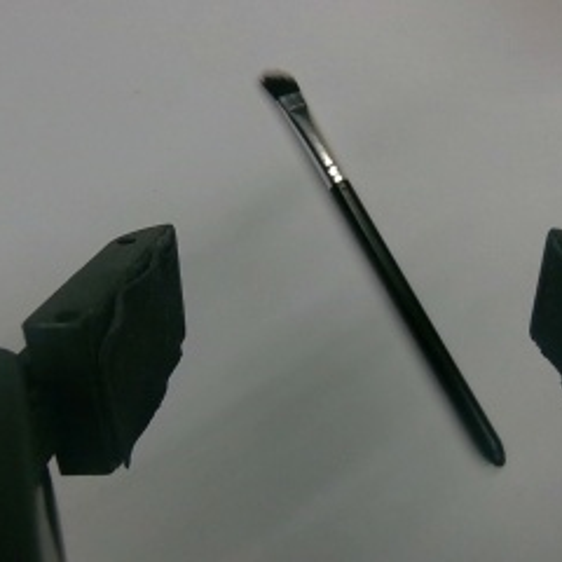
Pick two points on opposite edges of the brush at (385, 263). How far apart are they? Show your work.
True size ≈ 15.3 cm
Opposite edges: (271, 71), (503, 462)
Size in the image = √((503 − 271)² + (462 − 71)²) = 455 px
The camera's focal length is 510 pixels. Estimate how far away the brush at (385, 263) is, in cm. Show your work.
Depth = focal length × true size / size in the image = 510 × 15.3 / 455 = 17.1 cm
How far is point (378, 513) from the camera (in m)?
0.147
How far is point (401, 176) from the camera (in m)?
0.176
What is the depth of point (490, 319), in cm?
16.4
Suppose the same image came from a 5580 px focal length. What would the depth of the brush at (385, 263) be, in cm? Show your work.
Depth = focal length × true size / size in the image = 5580 × 15.3 / 455 = 187.6 cm
